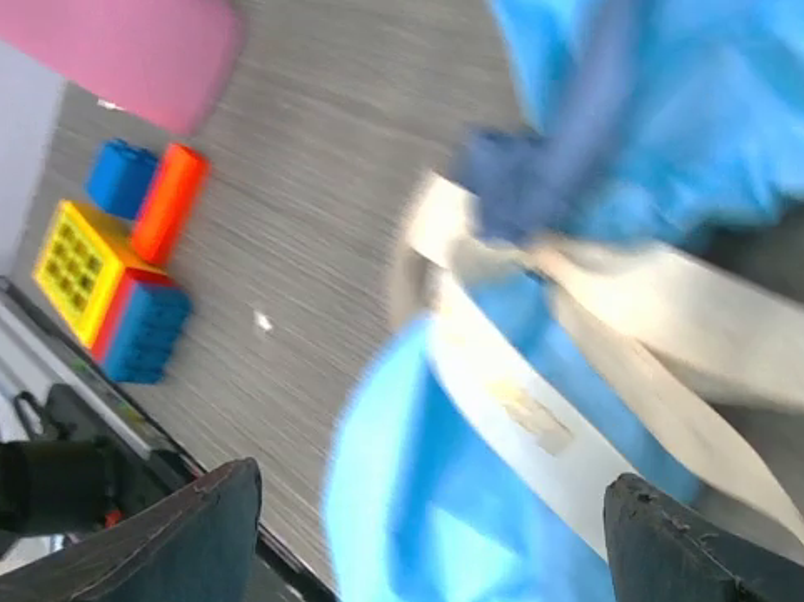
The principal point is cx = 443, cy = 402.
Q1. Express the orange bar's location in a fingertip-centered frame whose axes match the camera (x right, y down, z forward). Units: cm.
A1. (-16.2, -16.0, 30.2)

